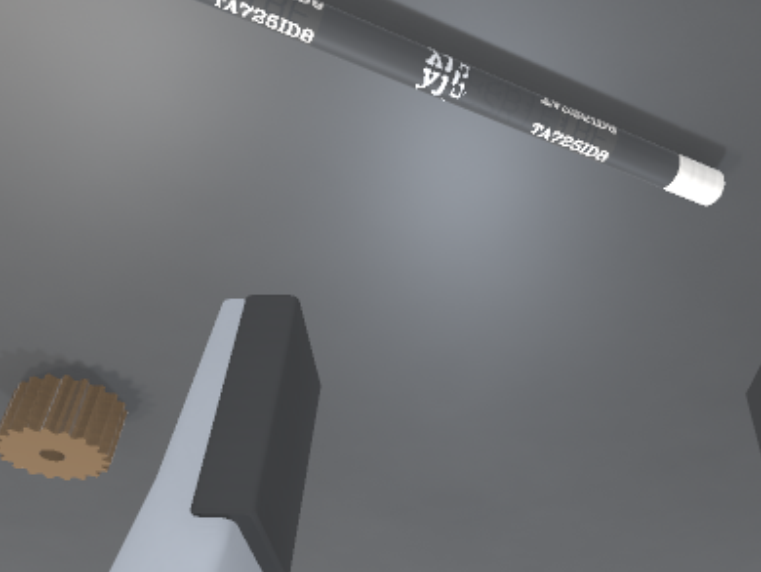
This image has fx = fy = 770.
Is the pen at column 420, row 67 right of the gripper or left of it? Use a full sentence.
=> Compared with the jaws, the pen at column 420, row 67 is off to the left.
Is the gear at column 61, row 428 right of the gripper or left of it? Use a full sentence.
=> Compared with the jaws, the gear at column 61, row 428 is off to the left.
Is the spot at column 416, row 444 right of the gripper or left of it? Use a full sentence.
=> Compared with the jaws, the spot at column 416, row 444 is off to the left.
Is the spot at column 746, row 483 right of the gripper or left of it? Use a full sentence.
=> Compared with the jaws, the spot at column 746, row 483 is off to the right.
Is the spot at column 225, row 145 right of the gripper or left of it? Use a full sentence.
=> Compared with the jaws, the spot at column 225, row 145 is off to the left.
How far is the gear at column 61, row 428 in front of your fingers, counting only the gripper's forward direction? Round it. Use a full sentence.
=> Projected onto the approach axis, the distance from the fingertips to the gear at column 61, row 428 comes to 6 centimetres.
